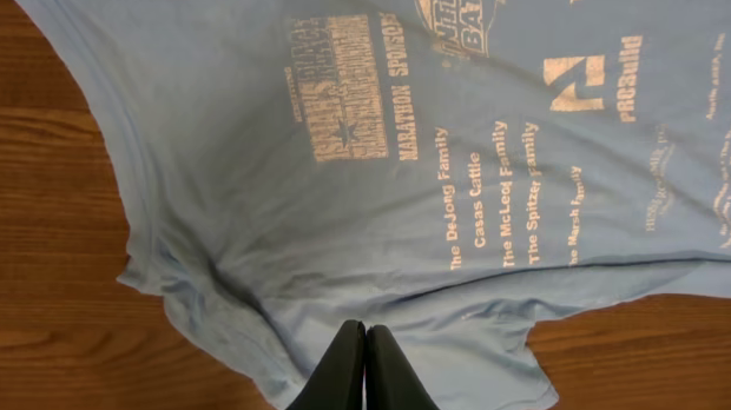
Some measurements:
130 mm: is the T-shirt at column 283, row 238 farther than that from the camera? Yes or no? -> Yes.
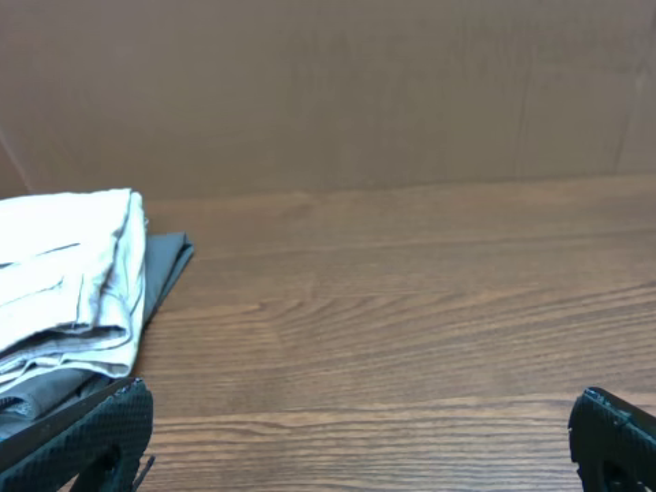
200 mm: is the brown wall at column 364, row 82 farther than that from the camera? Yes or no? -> Yes.
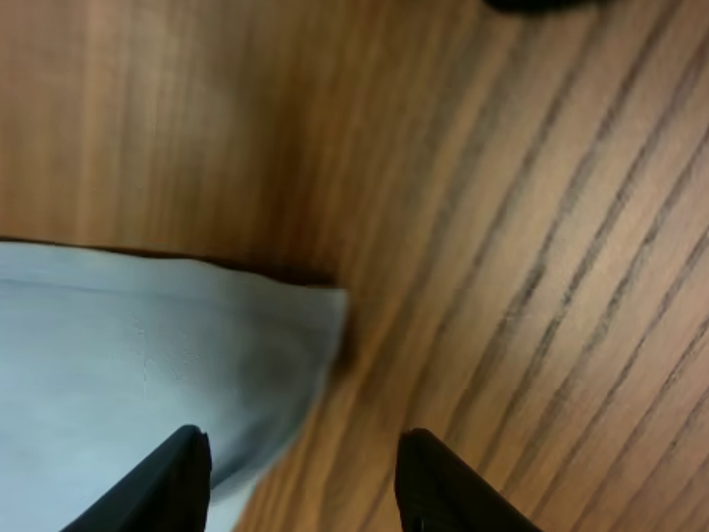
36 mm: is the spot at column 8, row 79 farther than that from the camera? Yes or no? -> Yes.
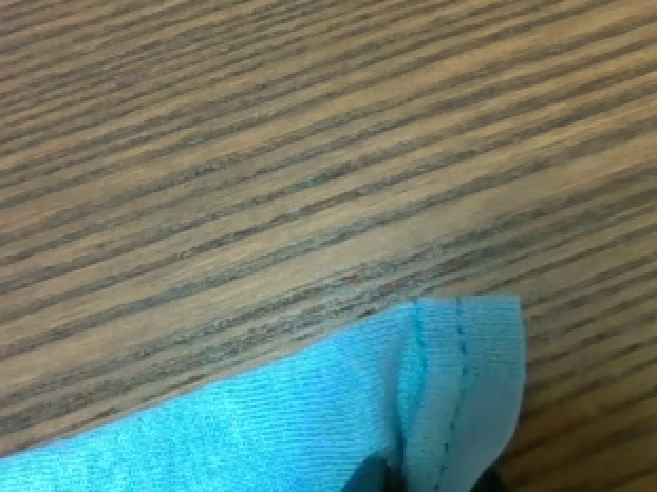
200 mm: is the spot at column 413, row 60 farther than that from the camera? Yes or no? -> No.
